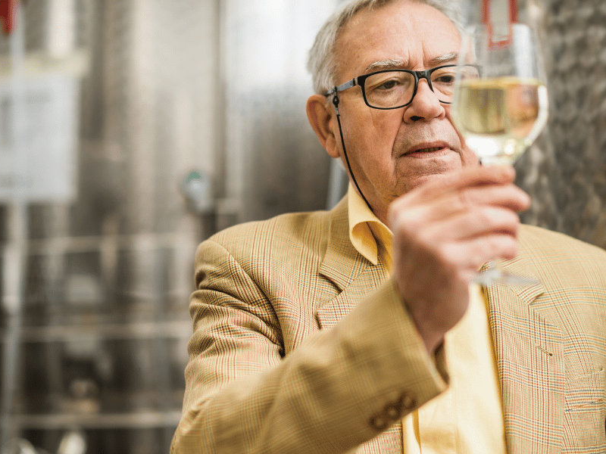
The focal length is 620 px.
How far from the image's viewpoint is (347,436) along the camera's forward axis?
28.2 inches

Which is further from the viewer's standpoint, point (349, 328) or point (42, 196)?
point (42, 196)

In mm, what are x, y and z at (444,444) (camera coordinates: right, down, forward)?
(229, 352, 998)

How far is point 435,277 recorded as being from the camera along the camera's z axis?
0.61 metres

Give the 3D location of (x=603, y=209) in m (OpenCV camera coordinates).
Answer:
(0.60, -0.04, 1.23)

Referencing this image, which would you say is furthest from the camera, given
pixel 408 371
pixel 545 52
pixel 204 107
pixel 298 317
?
pixel 204 107

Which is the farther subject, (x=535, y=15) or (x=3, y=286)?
(x=3, y=286)

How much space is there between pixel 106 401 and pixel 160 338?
306mm

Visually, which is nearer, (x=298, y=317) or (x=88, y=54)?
(x=298, y=317)

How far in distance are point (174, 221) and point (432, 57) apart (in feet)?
4.48

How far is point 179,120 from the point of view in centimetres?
225

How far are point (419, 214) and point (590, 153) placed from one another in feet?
2.67

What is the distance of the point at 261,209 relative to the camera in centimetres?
207

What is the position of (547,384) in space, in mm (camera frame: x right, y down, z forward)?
(412, 266, 1037)

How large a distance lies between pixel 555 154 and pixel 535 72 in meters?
0.77

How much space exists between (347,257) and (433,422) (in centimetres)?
33

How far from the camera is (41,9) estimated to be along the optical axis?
234 centimetres

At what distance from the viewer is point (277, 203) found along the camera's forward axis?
6.75 feet

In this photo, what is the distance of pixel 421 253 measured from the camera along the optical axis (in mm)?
589

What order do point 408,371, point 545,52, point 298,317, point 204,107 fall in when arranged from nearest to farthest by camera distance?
point 408,371 < point 298,317 < point 545,52 < point 204,107

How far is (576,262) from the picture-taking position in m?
1.19

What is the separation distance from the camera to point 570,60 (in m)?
1.28

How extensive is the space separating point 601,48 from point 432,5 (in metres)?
0.35
